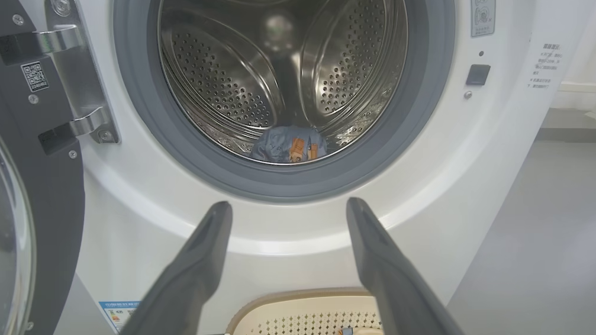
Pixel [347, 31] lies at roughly 524 millimetres from the camera.
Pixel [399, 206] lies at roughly 368 millimetres from the camera.
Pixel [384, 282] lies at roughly 75 millimetres from the camera.
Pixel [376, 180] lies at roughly 351 millimetres from the camera.
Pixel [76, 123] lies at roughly 236 millimetres from the camera.
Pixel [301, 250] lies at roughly 379 millimetres from the camera.
